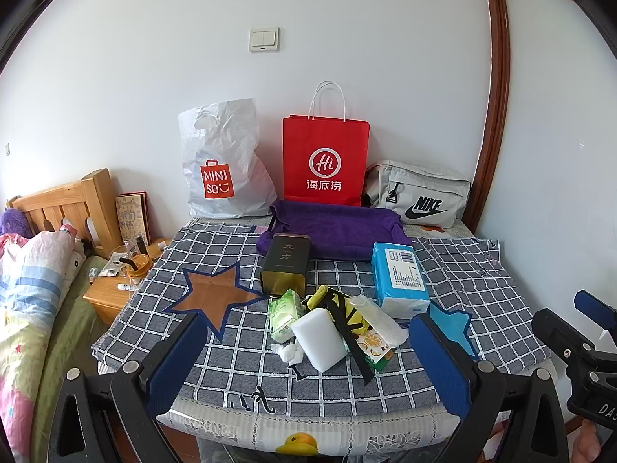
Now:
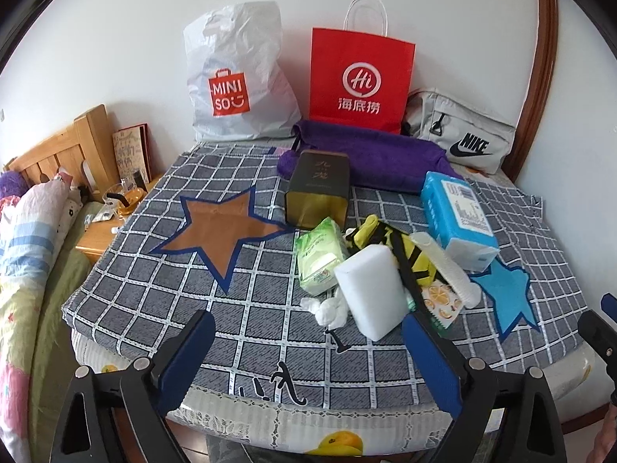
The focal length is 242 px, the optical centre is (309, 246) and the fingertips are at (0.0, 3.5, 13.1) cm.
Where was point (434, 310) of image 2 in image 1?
[366, 351]
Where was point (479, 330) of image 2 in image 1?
[413, 364]
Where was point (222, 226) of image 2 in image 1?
[216, 294]
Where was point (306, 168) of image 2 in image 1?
[276, 250]
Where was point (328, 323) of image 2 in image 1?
[289, 360]
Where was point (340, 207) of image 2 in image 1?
[300, 280]
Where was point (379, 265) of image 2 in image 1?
[320, 321]
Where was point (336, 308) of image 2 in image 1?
[295, 351]
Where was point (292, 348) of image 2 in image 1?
[265, 377]
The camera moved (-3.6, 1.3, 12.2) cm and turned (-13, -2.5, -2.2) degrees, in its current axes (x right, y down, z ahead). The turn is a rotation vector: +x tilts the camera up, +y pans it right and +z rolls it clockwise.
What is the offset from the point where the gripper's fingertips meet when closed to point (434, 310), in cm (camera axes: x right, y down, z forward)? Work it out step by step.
Same point in image 1: (366, 351)
Lens distortion: too large to triangulate
Depth ≈ 22.0 cm
Right of the camera ≈ 13.0 cm
Down from the camera ≈ 6.7 cm
From the fingertips = (right, down, depth) - fingertips = (13.0, 6.7, 22.0) - (0.0, 3.5, 13.1) = (13.0, 3.2, 8.9) cm
If I closed now, would that point be between the fingertips? no
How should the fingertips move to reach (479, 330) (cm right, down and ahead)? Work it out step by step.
Same point in image 1: (413, 364)
Lens distortion: too large to triangulate
Depth ≈ 23.2 cm
Right of the camera ≈ 21.1 cm
Down from the camera ≈ 10.4 cm
From the fingertips = (right, down, depth) - fingertips = (21.1, 10.4, 23.2) - (0.0, 3.5, 13.1) = (21.1, 6.9, 10.1) cm
If I closed now, would that point be between the fingertips? no
